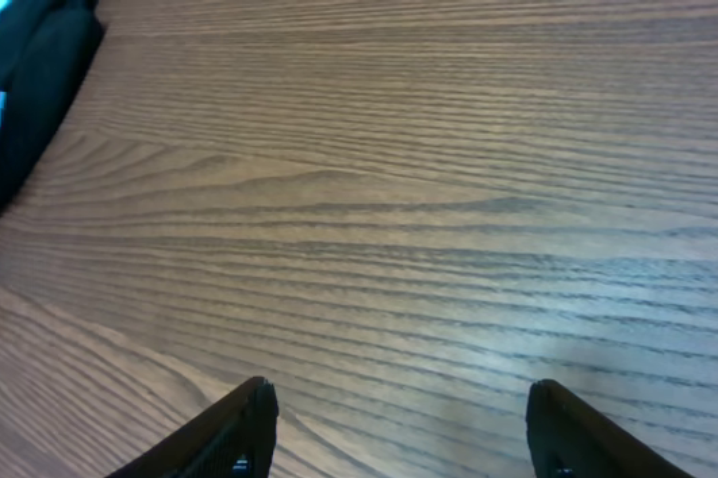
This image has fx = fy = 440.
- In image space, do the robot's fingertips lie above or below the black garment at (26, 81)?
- Below.
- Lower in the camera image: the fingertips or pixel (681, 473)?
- Pixel (681, 473).
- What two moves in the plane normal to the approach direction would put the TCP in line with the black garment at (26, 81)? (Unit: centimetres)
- Left: 31 cm, up: 4 cm.
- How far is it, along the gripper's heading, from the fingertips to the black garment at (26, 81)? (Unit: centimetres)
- 30 cm.
